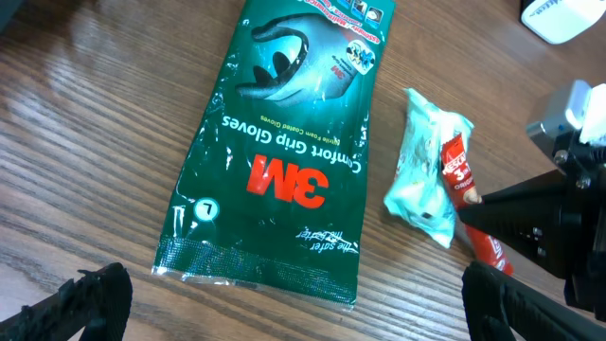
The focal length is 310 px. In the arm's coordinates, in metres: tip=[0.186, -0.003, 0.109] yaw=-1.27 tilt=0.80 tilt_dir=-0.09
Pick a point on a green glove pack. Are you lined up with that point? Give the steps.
Green glove pack: at (261, 231)
Where the gripper would land if it went straight down: (234, 265)
Gap right in the picture ≈ 0.017 m
Gap up in the picture ≈ 0.023 m
Picture right, in the arm's axes = (cos(yaw), sin(yaw)) = (cos(-1.27), sin(-1.27)) = (0.296, -0.955)
Picture up, in the arm's axes = (-sin(yaw), cos(yaw)) = (0.955, 0.296)
Move = gap right * picture right + gap up * picture up = 0.017 * (0.296, -0.955) + 0.023 * (0.955, 0.296) = (0.027, -0.009) m
Goal = tip + move = (0.186, -0.003) + (0.027, -0.009) = (0.213, -0.012) m
Distance to move = sqrt(0.027^2 + (-0.009)^2) = 0.028 m
Lined up (within 0.02 m)? 0.028 >= 0.02, so no
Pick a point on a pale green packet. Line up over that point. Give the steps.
Pale green packet: at (418, 202)
Where the gripper would land if it went straight down: (234, 265)
Gap right in the picture ≈ 0.139 m
Gap up in the picture ≈ 0.050 m
Picture right, in the arm's axes = (cos(yaw), sin(yaw)) = (cos(-1.27), sin(-1.27)) = (0.296, -0.955)
Picture up, in the arm's axes = (-sin(yaw), cos(yaw)) = (0.955, 0.296)
Move = gap right * picture right + gap up * picture up = 0.139 * (0.296, -0.955) + 0.050 * (0.955, 0.296) = (0.089, -0.118) m
Goal = tip + move = (0.186, -0.003) + (0.089, -0.118) = (0.275, -0.121) m
Distance to move = sqrt(0.089^2 + (-0.118)^2) = 0.148 m
Lined up already (within 0.02 m)? 0.148 >= 0.02, so no
